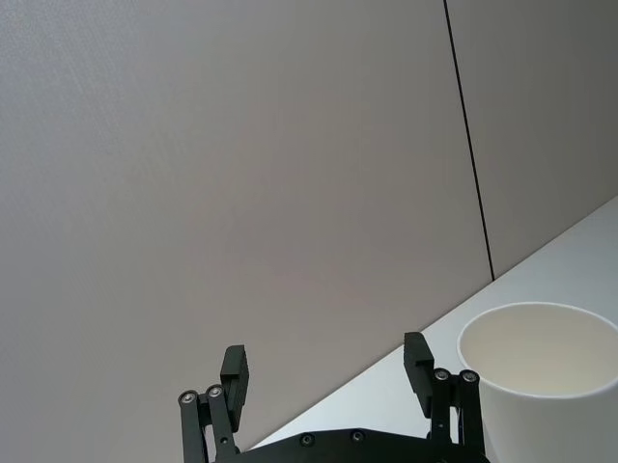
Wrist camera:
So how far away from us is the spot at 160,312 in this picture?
305mm

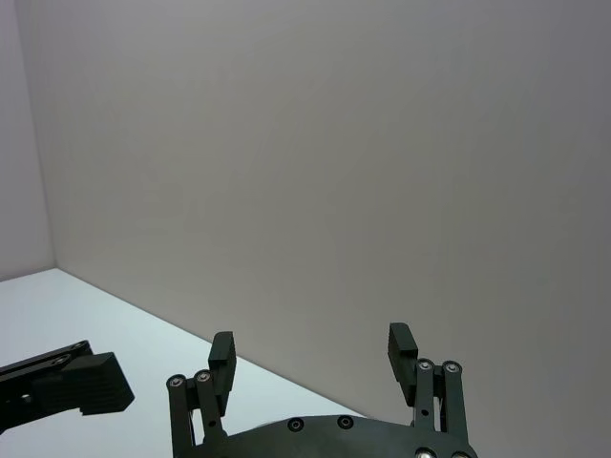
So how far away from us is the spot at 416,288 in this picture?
354mm

